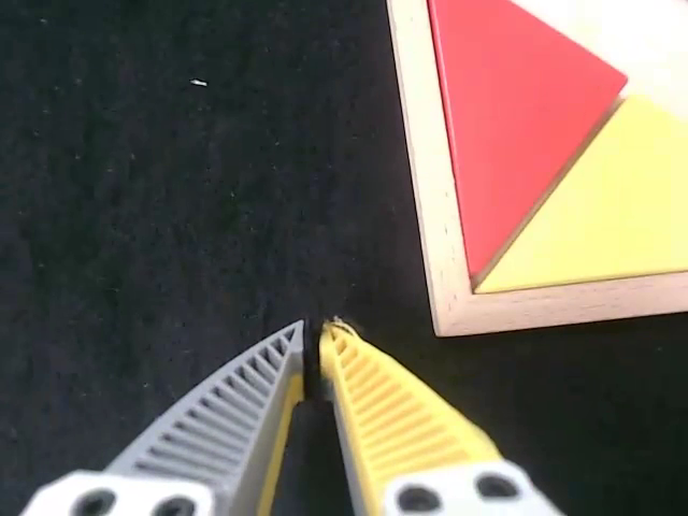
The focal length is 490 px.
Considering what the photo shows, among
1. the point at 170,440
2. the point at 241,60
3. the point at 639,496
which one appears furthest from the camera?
the point at 241,60

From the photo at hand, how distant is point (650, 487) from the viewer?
0.122 m

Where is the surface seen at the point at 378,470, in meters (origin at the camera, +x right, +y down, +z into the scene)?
(0.008, 0.036, 0.081)

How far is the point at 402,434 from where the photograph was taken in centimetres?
8.8

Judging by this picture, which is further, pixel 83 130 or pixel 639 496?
pixel 83 130

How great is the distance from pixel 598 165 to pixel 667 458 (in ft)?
0.250

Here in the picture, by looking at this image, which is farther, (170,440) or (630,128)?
(630,128)

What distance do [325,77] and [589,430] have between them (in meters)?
0.119

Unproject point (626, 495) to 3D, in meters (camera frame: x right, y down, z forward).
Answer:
(0.074, 0.061, 0.122)

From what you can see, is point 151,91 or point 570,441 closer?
point 570,441

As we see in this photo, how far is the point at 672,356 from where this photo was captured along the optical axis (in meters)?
0.125

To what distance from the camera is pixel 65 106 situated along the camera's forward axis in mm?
149

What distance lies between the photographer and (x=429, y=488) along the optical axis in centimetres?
7.3

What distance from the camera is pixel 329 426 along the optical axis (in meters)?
0.130

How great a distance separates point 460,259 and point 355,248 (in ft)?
0.094

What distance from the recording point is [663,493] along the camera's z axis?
122 mm

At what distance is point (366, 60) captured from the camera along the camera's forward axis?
142mm

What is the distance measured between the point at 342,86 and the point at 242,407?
93 millimetres

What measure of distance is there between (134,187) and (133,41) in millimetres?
46

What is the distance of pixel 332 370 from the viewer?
0.112 m

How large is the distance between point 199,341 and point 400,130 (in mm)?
82

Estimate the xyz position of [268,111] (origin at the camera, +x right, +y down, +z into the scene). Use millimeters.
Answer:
(-19, -41, 143)

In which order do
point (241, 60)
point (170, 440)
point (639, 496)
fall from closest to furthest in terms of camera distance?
point (170, 440), point (639, 496), point (241, 60)
